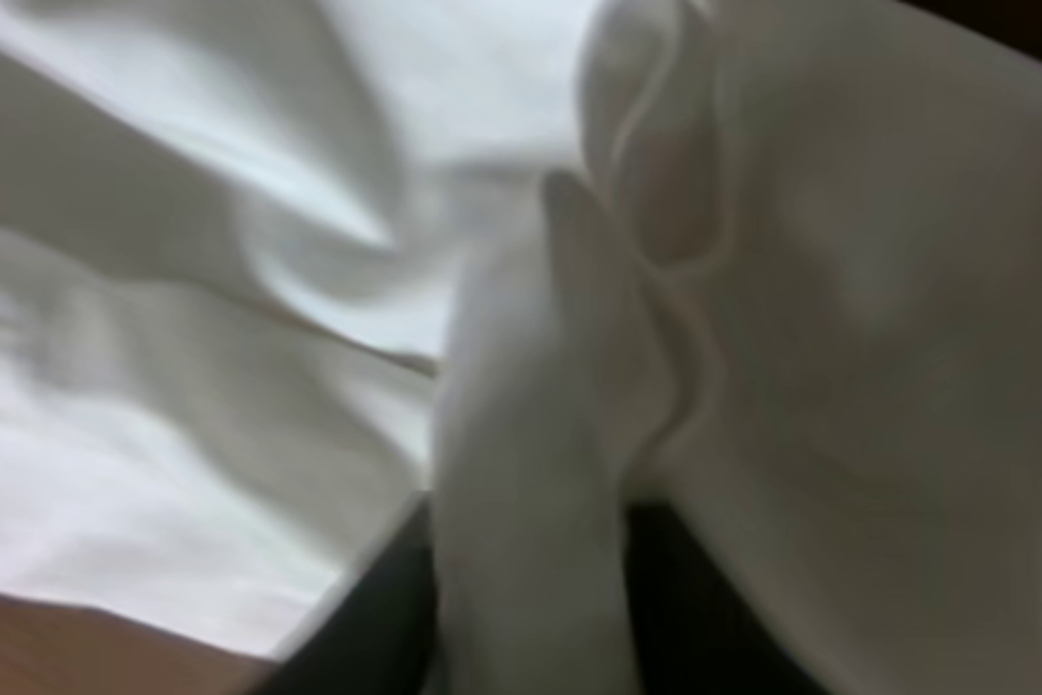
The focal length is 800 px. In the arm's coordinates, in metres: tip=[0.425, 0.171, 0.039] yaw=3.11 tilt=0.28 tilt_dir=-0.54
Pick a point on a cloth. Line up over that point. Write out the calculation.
Cloth: at (220, 70)
Spot straight below the gripper: (601, 411)
Offset right in the picture ≈ -0.065 m
Offset up in the picture ≈ 0.053 m
Picture right, in the arm's axes = (cos(yaw), sin(yaw)) = (cos(3.11), sin(3.11)) = (-1.000, 0.032)
Picture up, in the arm's axes = (-sin(yaw), cos(yaw)) = (-0.032, -1.000)
Move = offset right × picture right + offset up × picture up = -0.065 × (-1.000, 0.032) + 0.053 × (-0.032, -1.000) = (0.063, -0.055) m
Goal = tip + move = (0.425, 0.171) + (0.063, -0.055) = (0.488, 0.116) m
Distance to move = √(0.063² + (-0.055)²) = 0.084 m
Lined up to begin with (within 0.02 m)? 0.084 ≥ 0.02, so no
